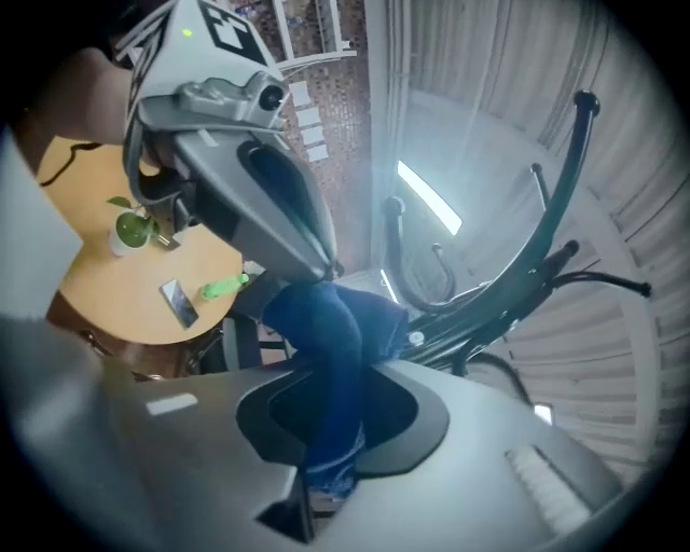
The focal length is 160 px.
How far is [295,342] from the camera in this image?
0.100 m

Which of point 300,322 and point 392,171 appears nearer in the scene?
point 300,322

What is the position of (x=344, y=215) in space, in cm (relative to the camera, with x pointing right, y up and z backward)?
(-7.2, 133.3, -361.0)

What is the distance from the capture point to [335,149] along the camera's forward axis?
7.322 feet

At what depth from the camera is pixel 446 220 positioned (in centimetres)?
137.8

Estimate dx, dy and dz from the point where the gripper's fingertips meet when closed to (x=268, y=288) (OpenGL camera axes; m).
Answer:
(-0.452, -0.036, -0.788)

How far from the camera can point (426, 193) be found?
152.7 cm

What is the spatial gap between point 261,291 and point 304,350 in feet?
3.048

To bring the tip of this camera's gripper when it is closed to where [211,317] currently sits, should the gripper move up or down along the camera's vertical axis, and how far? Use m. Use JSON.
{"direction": "down", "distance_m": 0.132}

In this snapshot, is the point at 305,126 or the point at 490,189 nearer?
the point at 490,189

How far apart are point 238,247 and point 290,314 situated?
5.3 centimetres

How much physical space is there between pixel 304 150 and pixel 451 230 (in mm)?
2339

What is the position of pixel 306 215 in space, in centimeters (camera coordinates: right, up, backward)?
(-2.5, 3.6, -9.7)

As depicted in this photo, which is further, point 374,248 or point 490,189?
point 374,248

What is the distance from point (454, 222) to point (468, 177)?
2.730 feet

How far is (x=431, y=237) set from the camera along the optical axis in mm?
2417

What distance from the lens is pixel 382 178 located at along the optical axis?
2.873 metres

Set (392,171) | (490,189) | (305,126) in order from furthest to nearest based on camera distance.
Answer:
(392,171)
(305,126)
(490,189)

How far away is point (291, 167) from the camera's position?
0.315ft

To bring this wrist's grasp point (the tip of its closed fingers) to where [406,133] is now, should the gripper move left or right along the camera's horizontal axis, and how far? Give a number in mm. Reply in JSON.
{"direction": "right", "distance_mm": 962}

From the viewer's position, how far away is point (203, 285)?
56.5 cm

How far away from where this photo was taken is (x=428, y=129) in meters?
1.638

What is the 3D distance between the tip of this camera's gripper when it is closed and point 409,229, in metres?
3.632

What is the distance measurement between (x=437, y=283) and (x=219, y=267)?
130.96 inches

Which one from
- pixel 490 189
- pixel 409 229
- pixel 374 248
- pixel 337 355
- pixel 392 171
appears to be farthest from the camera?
pixel 374 248

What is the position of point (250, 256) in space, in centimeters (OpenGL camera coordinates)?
(-5.2, 0.9, -8.0)

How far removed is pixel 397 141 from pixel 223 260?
2613mm
